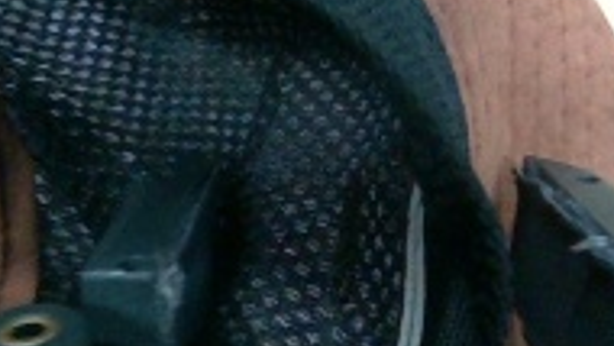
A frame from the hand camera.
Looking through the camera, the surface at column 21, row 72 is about 10.0cm away.
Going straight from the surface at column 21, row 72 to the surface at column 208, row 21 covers 2.8cm.
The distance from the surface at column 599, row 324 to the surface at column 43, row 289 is 7.2cm.
